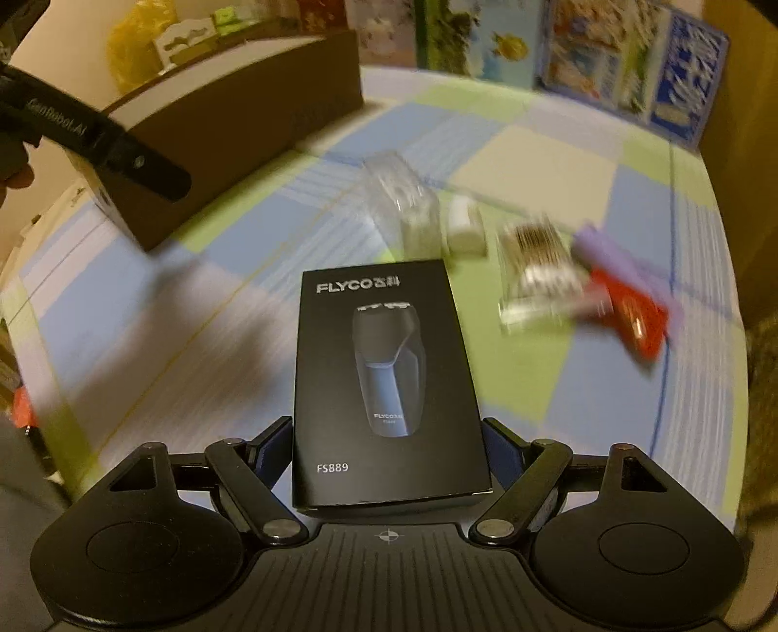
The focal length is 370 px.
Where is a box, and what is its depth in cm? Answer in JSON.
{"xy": [387, 422], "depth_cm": 12.3}
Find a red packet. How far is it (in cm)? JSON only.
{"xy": [638, 319], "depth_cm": 19.0}
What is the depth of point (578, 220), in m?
0.275
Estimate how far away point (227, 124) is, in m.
0.286
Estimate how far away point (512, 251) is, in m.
0.232
